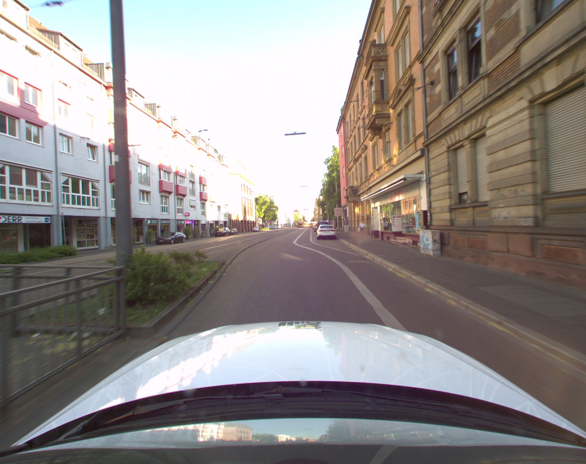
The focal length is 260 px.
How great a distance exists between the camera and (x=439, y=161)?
1036 centimetres

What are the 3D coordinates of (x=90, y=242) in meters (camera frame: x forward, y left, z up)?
(27.02, 20.75, -1.02)

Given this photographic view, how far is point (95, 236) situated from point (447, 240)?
31844mm

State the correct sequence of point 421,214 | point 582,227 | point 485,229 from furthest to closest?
1. point 421,214
2. point 485,229
3. point 582,227

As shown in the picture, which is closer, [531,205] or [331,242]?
[531,205]

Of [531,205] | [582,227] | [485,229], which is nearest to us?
[582,227]

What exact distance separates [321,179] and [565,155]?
65811 mm

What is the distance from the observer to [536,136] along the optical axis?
6.03 m

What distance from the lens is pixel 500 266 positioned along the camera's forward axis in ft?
23.2

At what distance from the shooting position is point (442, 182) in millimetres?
10126

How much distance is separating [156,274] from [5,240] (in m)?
24.5

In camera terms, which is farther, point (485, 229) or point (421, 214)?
point (421, 214)

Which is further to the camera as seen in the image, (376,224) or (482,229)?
(376,224)

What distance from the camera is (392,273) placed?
8.16 m

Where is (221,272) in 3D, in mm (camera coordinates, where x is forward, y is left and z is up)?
(8350, 2268, -1269)

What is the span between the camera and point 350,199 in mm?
27434

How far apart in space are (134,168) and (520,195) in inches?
1315

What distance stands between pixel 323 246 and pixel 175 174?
28.5 m

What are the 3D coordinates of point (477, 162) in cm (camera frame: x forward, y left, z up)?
(844, -609, 227)

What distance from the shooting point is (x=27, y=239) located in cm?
2376

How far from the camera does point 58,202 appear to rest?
20.3 metres

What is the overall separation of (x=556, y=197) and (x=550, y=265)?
149 cm

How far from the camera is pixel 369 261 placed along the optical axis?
11.1 meters
